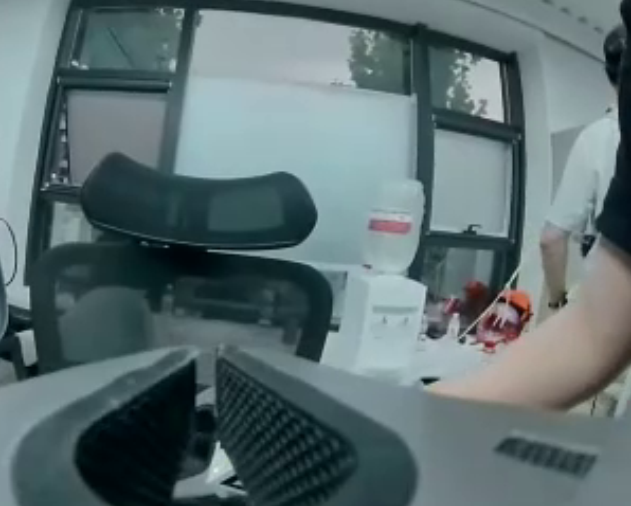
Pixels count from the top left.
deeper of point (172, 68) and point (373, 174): Point (373, 174)
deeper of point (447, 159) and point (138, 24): Point (447, 159)
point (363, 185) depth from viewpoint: 2.09 meters
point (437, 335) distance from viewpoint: 2.20 meters
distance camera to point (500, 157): 2.36 meters
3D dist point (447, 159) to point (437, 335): 1.16 meters
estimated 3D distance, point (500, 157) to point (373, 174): 1.08 meters
